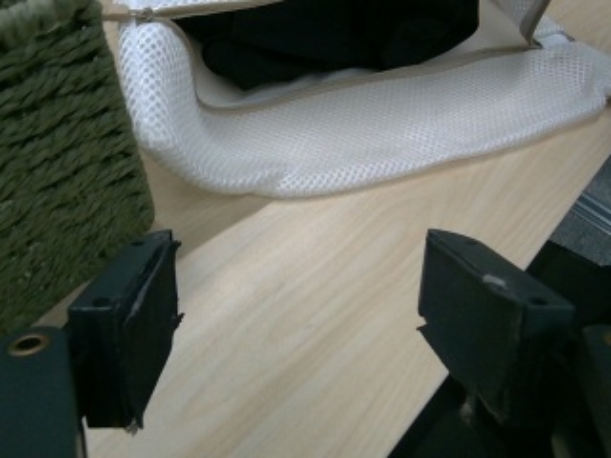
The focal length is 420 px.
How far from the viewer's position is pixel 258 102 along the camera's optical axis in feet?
0.863

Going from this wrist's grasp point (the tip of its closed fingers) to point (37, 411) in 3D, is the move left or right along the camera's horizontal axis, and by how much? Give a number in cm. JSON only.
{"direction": "left", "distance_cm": 3.3}

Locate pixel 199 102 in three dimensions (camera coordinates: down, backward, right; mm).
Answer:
(-78, -248, -65)

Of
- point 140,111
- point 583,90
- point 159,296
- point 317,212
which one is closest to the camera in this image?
point 159,296

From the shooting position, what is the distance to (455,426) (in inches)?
9.54

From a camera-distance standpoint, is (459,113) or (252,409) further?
(459,113)

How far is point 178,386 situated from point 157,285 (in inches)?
4.10

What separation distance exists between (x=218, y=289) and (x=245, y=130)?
0.339ft

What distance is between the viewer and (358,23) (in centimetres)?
28.3

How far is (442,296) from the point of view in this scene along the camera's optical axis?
0.292ft

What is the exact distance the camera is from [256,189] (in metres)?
0.222

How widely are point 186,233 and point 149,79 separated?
0.249 feet

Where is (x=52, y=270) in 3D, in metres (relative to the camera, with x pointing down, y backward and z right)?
(0.016, -0.157, -0.101)

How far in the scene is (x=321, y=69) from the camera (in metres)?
0.286

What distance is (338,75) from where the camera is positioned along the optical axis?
29.1 cm

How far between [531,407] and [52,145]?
0.140 metres

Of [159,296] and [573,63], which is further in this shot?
[573,63]

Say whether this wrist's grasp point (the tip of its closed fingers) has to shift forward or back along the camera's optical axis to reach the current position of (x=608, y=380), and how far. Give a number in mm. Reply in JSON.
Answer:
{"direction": "back", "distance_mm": 56}

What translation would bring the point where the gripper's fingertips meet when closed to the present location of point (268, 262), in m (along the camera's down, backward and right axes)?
(0.009, -0.093, -0.018)

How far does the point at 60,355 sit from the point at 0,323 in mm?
122

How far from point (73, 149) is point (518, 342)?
137 millimetres

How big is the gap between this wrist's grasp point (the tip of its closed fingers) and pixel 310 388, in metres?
0.088

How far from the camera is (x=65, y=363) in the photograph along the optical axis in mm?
57

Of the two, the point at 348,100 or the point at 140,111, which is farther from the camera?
the point at 348,100

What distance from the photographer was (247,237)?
21.3 cm

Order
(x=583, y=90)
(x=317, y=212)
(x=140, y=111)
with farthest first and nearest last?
(x=583, y=90)
(x=317, y=212)
(x=140, y=111)

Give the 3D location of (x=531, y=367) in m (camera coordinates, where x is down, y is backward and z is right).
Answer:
(0.022, -0.070, 0.036)
